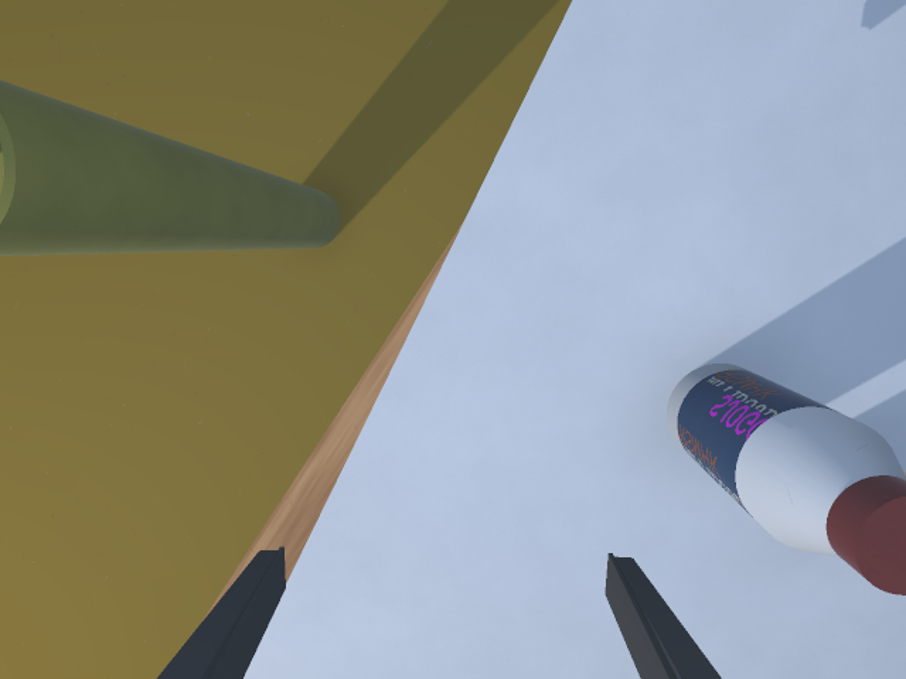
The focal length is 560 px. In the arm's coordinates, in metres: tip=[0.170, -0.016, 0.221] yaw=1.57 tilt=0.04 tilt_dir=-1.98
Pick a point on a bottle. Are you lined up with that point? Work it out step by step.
Bottle: pixel (797, 468)
Going straight down, the gripper lands at: (462, 379)
Error right in the image ≈ 0.110 m
Error up in the image ≈ -0.002 m
Image right, in the arm's axes = (cos(yaw), sin(yaw)) = (cos(1.57), sin(1.57)) = (0.001, 1.000)
Image up, in the arm's axes = (-sin(yaw), cos(yaw)) = (-1.000, 0.001)
Move = error right · image right + error up · image up = 0.110 · (0.001, 1.000) + (-0.002) · (-1.000, 0.001) = (0.002, 0.110) m
Goal = tip + move = (0.170, -0.016) + (0.002, 0.110) = (0.172, 0.094) m
Distance to move = √(0.002² + 0.110²) = 0.110 m
Lined up (within 0.02 m)? 0.110 ≥ 0.02, so no
